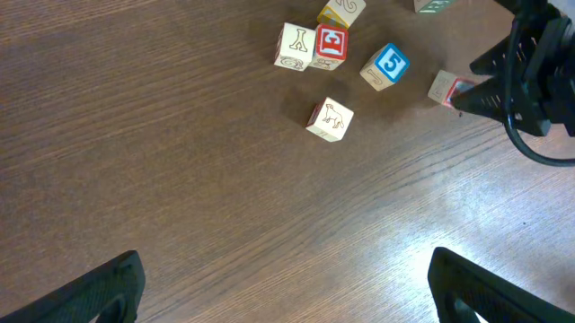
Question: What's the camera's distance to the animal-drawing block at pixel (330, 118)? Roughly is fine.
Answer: 27 centimeters.

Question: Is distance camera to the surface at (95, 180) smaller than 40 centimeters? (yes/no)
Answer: Yes.

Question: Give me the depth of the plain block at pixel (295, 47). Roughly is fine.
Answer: 26 centimeters.

